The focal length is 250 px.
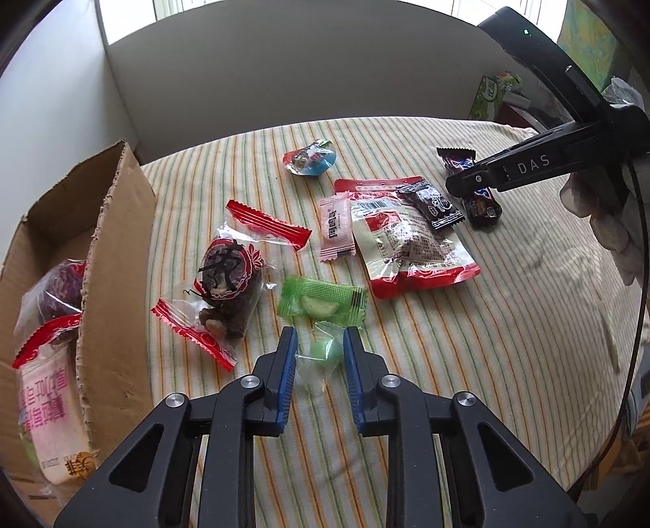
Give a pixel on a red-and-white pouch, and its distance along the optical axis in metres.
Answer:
[406,244], 0.138 metres

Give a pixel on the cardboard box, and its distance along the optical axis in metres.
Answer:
(110, 276), 0.090 metres

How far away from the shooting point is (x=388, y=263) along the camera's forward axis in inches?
5.38

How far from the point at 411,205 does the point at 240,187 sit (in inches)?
5.09

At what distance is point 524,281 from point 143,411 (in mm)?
256

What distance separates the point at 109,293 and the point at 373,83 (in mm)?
750

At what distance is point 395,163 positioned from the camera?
19.7cm

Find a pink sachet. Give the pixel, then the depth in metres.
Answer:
[335, 228], 0.154 metres

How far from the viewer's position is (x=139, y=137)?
47.8 centimetres

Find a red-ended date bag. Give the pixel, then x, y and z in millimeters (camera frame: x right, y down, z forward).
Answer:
(228, 276), at (-46, 3, 117)

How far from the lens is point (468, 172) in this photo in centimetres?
14.1

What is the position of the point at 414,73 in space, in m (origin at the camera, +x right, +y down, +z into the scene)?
(0.274, -0.577, 0.526)

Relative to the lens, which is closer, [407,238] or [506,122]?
[407,238]

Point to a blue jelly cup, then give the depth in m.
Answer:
(311, 163), 0.170 m

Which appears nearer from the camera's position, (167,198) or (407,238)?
(407,238)

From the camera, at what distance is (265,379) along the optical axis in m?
0.079

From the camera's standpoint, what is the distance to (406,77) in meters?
0.540

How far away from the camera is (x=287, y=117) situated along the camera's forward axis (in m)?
0.593

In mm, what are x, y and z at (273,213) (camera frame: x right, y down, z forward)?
(-32, -38, 167)

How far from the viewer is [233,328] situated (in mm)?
119

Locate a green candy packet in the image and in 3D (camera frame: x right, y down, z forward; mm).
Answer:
(321, 301), at (0, 17, 134)

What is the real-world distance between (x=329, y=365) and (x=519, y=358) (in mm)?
123

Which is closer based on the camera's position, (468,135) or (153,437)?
(153,437)
